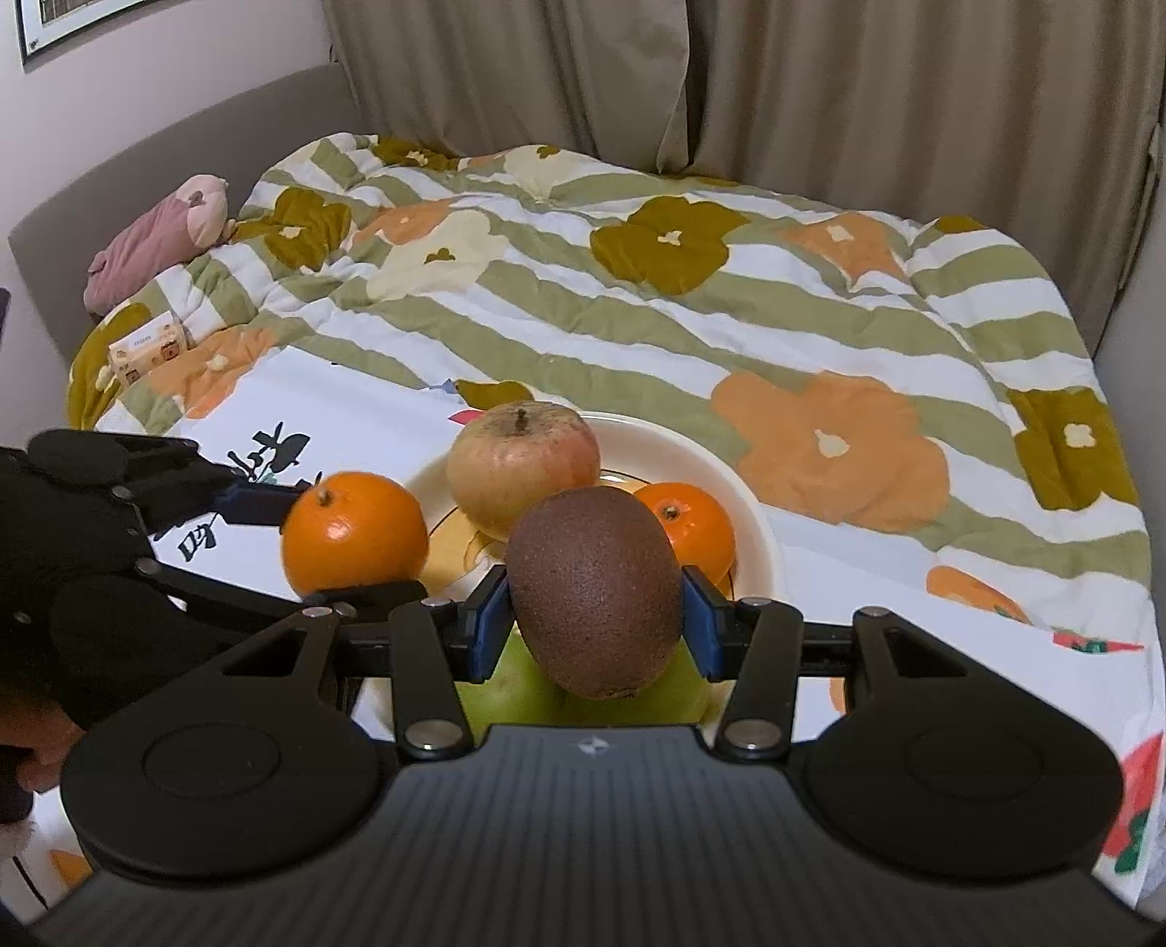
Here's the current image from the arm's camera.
Please say whether the brown kiwi appears left or right of the pink plush toy in the photo. -> Right.
If the brown kiwi were pushed to the pink plush toy, would it move closer to the viewer or farther from the viewer? -> Farther.
Answer up or down. In the frame, which way is the pink plush toy from the brown kiwi? -> Up.
With fingers that open to 1.9 centimeters, is the brown kiwi too wide for the gripper to close around it? -> Yes.
